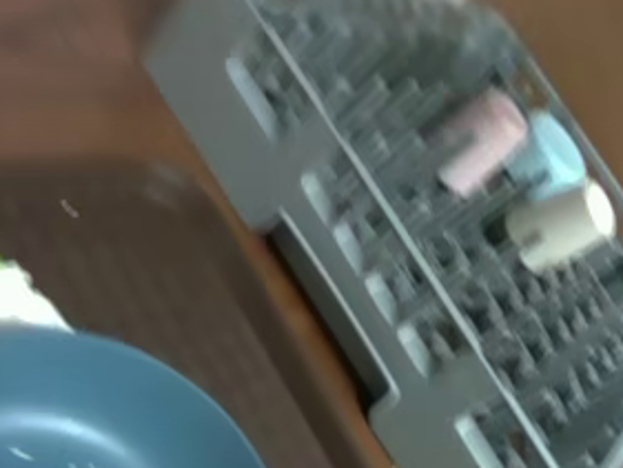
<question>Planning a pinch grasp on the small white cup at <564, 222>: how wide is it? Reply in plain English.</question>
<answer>Best guess: 66 mm.</answer>
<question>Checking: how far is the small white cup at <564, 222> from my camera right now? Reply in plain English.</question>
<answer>The small white cup at <564, 222> sits about 669 mm away.</answer>
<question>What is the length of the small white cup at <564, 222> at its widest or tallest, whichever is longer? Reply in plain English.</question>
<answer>99 mm or so.</answer>
